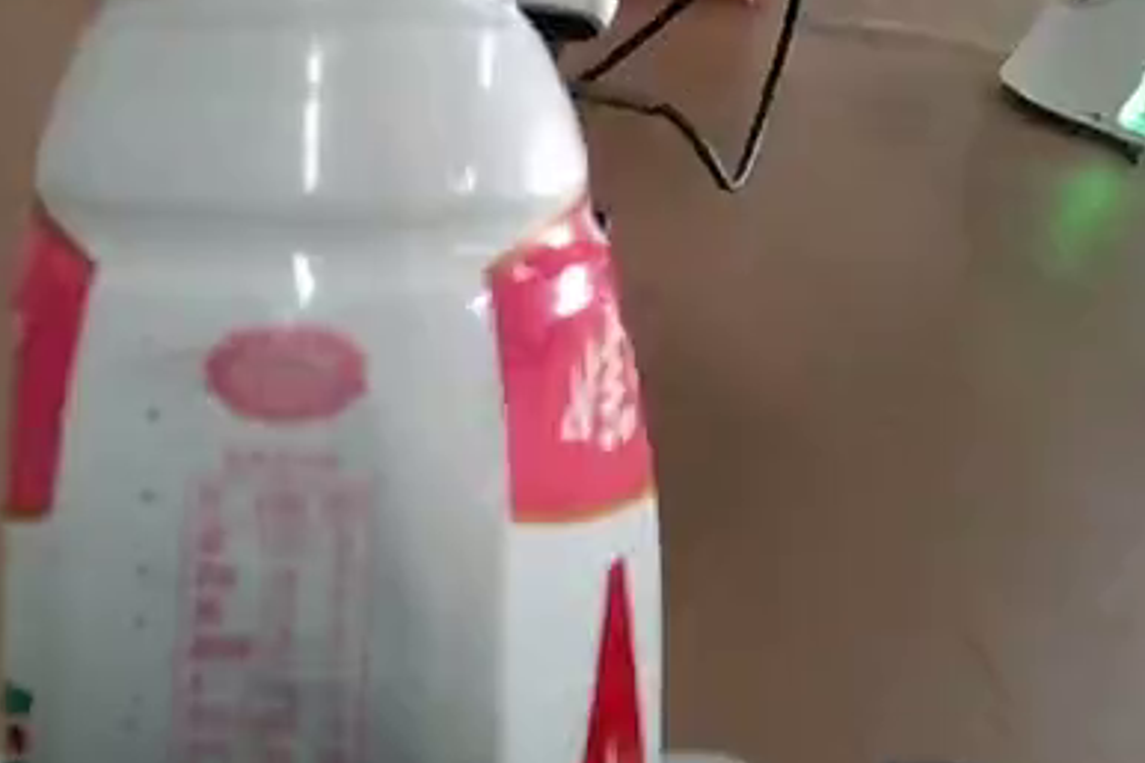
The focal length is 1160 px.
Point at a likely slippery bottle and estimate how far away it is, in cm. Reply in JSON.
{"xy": [333, 535], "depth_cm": 8.4}
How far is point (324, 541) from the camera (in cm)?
8.4
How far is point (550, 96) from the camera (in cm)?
9.6
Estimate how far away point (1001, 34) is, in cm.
109.1
